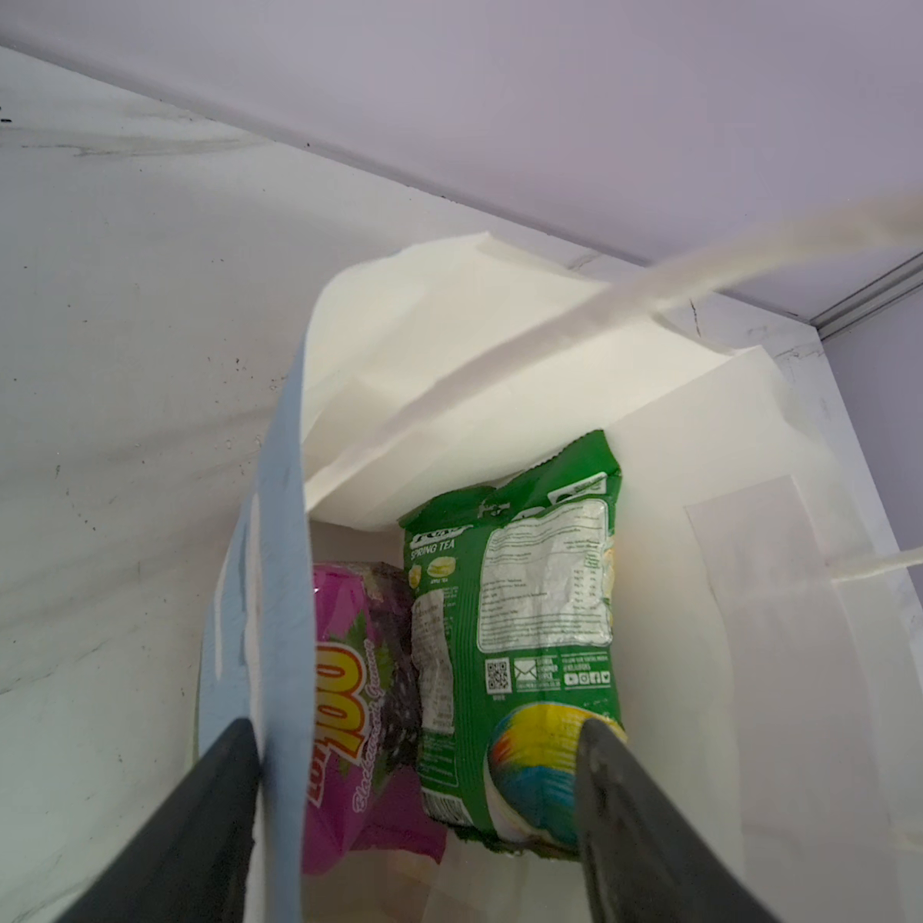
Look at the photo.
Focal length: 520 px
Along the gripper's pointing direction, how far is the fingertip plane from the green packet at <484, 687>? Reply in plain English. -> Still 110 mm.
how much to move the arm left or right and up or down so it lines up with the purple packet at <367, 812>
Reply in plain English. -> Slide 26 mm left and 183 mm down.
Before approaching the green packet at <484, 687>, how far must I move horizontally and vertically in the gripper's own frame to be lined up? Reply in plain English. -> It's 31 mm right and 113 mm down.
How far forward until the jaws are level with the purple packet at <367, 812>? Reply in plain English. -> Around 98 mm to go.
